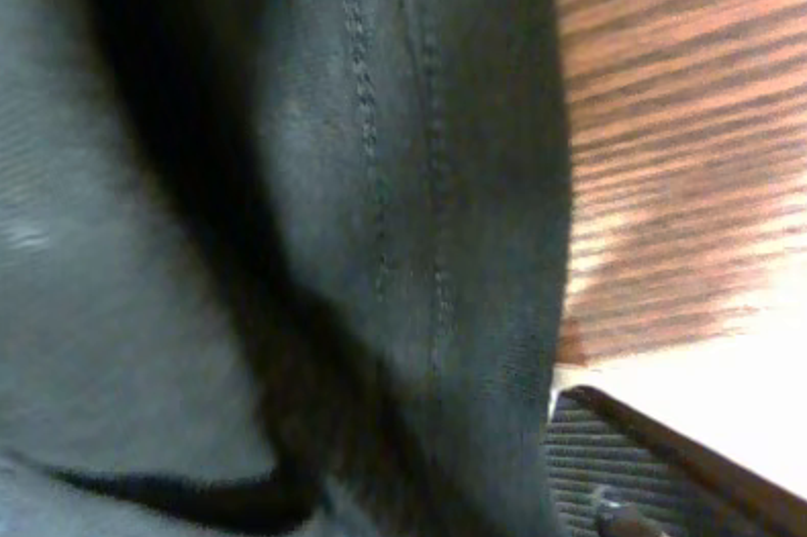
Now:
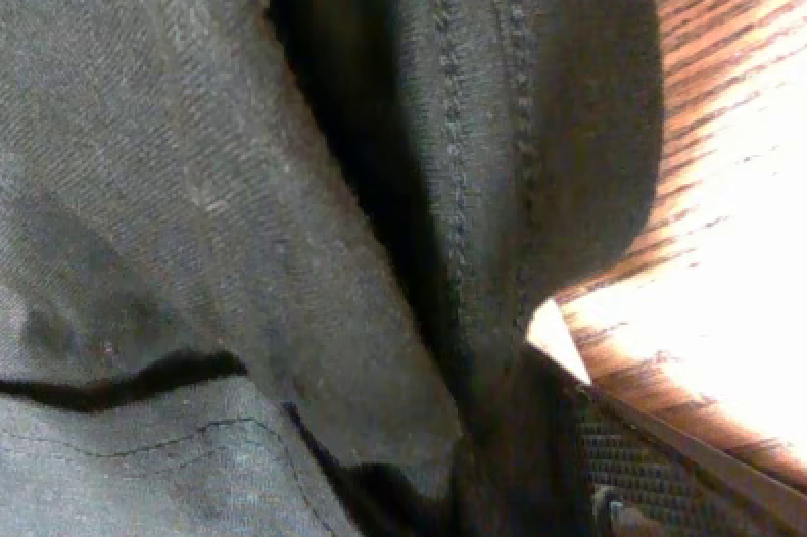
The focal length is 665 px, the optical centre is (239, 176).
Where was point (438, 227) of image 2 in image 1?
moved
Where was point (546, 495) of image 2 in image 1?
moved
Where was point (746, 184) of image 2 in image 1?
out of view
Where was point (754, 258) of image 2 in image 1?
out of view
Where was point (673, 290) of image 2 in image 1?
out of view
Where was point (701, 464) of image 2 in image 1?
on the gripper
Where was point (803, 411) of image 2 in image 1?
out of view
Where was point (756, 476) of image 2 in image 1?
on the gripper
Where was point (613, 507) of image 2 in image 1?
on the gripper
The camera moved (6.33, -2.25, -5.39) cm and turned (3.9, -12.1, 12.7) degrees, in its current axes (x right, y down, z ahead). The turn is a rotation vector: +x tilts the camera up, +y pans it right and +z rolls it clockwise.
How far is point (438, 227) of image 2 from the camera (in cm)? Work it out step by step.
Match in image 1: it moved, so can't triangulate
Depth by eye ≈ 8.0 cm
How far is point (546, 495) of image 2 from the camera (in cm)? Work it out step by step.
Match in image 1: it moved, so can't triangulate
Depth by eye ≈ 9.4 cm
